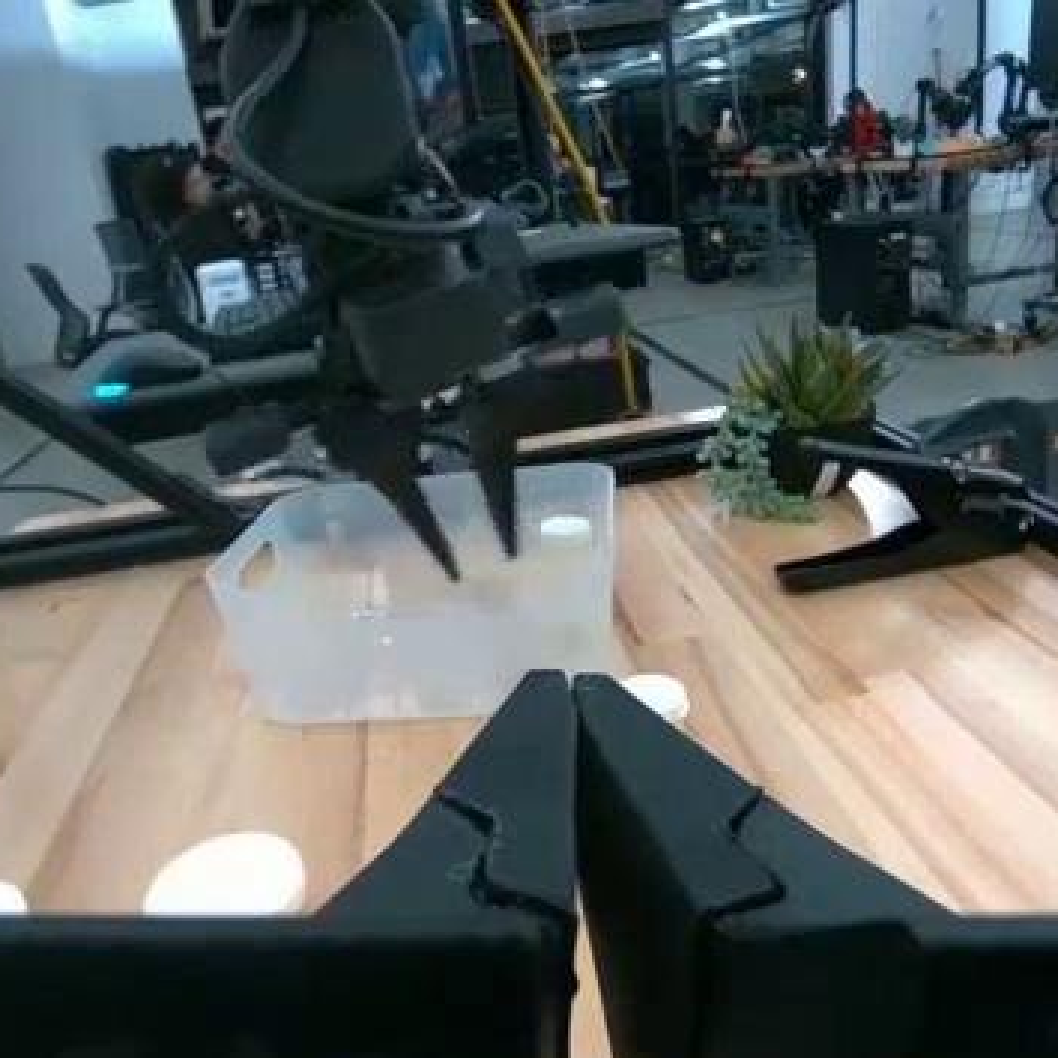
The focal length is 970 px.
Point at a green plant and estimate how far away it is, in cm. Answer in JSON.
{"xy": [814, 378], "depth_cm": 63.6}
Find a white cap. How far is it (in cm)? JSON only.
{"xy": [237, 877], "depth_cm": 27.8}
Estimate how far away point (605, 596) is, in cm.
45.1
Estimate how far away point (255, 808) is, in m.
0.423
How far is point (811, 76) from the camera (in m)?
4.633
